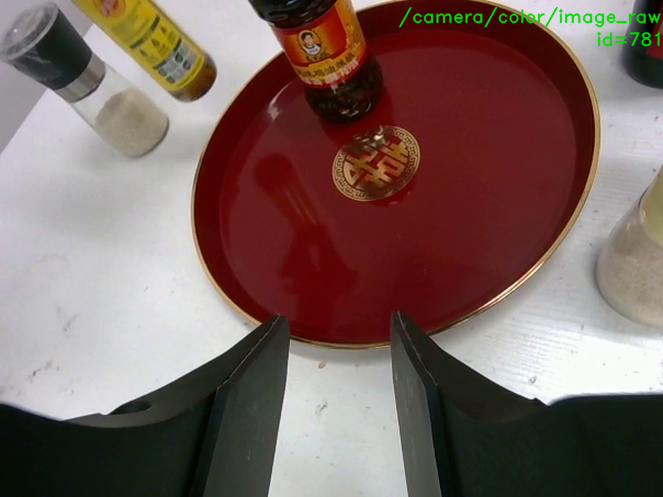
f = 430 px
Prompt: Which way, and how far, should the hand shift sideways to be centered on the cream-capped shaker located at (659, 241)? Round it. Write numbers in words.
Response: Thirteen centimetres right

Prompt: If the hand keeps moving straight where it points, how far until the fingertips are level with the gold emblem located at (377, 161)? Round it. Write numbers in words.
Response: Twenty centimetres

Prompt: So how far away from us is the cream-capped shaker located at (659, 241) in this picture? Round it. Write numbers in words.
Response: Eighteen centimetres

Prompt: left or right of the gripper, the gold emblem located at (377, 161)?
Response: Right

